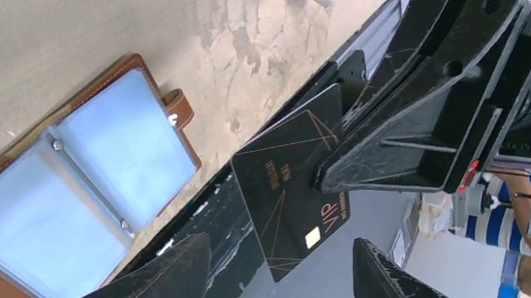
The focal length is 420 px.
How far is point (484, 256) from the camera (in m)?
2.796
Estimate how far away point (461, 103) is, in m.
0.204
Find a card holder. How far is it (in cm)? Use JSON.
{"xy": [28, 234], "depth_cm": 22.5}
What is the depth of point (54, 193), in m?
0.235
